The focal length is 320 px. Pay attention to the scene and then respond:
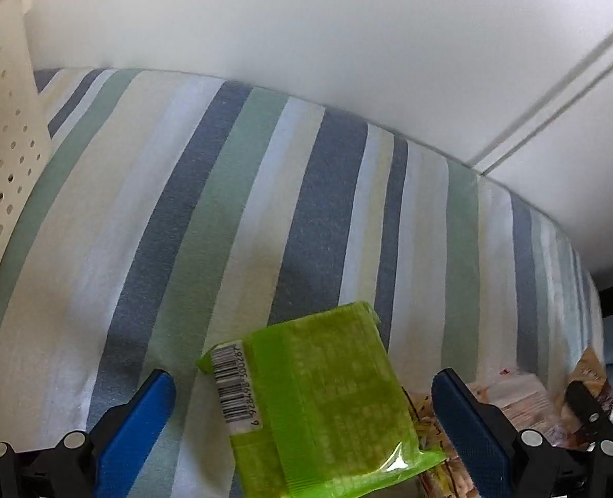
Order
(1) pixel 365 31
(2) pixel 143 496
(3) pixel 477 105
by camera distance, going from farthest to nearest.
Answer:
(3) pixel 477 105
(1) pixel 365 31
(2) pixel 143 496

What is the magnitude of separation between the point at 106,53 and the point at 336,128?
0.156 m

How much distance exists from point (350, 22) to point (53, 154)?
16.4cm

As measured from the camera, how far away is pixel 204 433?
0.096m

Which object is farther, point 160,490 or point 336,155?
point 336,155

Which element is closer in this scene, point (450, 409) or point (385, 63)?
point (450, 409)

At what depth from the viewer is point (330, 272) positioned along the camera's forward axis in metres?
0.135

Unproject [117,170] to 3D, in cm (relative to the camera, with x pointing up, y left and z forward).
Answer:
(3.7, 8.4, 12.2)

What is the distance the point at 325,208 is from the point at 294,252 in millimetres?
28

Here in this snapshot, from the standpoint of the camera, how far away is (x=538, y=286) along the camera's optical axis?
0.612 ft

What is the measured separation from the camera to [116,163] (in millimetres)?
123

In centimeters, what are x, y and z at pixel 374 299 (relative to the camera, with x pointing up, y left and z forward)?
(-2.2, -3.0, 13.8)

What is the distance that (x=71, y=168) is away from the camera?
11.5cm

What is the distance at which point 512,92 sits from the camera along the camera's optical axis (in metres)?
0.153

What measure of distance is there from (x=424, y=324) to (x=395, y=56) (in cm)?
14.7

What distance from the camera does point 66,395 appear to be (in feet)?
0.272

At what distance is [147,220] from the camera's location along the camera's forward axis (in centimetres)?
11.8

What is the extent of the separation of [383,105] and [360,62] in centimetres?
3.5

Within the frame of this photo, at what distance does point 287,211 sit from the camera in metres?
0.140

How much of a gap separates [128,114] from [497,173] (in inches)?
10.19

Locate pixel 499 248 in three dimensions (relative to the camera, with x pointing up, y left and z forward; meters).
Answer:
(0.004, -0.126, 0.182)

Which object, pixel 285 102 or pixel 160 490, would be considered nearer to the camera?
pixel 160 490

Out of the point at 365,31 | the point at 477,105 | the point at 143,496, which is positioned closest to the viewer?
the point at 143,496
